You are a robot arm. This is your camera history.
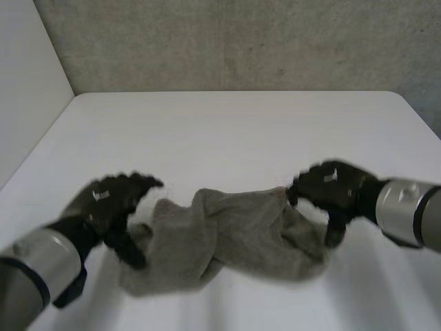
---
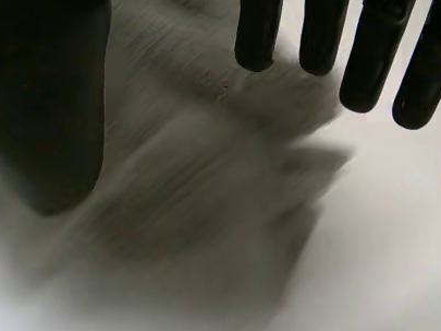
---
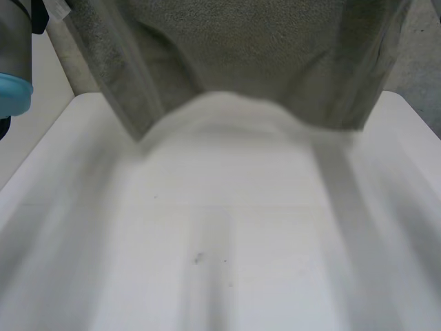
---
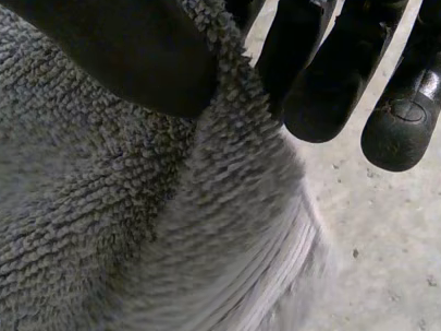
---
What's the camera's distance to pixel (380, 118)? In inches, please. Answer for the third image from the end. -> 18.1
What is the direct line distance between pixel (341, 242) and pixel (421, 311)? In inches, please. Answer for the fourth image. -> 5.2
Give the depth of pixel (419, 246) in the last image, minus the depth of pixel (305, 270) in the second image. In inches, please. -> 7.4
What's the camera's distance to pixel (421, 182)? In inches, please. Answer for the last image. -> 22.6
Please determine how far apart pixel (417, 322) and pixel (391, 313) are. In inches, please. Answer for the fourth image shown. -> 1.4
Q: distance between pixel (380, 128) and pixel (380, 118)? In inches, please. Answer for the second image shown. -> 0.5
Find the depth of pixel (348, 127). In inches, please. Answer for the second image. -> 17.3
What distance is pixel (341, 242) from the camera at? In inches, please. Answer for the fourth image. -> 22.0
